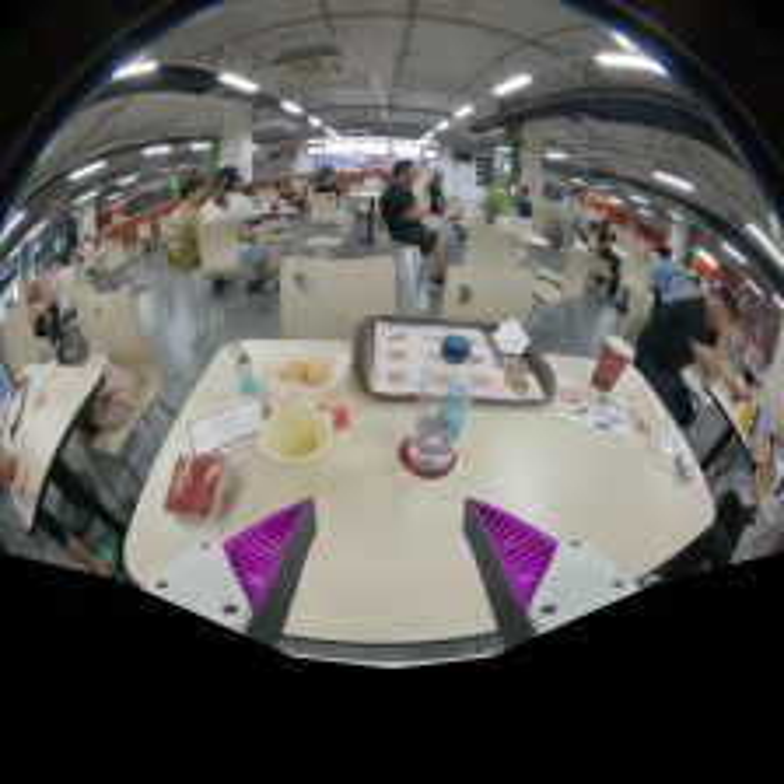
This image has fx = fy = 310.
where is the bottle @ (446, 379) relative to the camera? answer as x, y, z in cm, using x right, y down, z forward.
(5.7, -1.2, 33.0)
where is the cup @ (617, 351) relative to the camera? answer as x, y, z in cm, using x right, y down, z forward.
(51.3, -8.8, 55.7)
